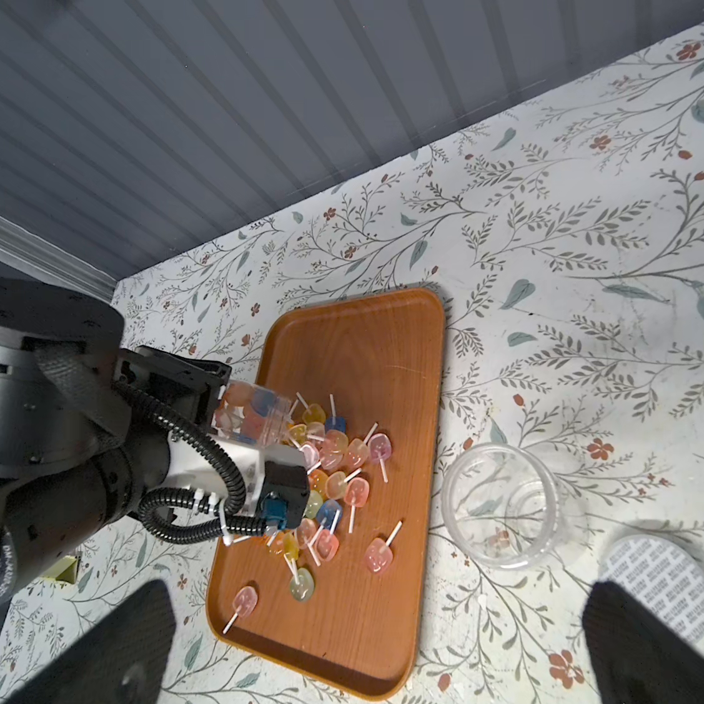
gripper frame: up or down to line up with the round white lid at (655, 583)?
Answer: Down
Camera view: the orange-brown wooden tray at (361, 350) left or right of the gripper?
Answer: Left
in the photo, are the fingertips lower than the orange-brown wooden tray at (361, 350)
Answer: Yep
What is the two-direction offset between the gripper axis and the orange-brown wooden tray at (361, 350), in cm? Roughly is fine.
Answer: Left 3 centimeters, down 8 centimeters
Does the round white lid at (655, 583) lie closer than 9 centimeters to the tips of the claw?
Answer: Nope
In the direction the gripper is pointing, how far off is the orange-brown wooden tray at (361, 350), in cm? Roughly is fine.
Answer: 31 centimeters
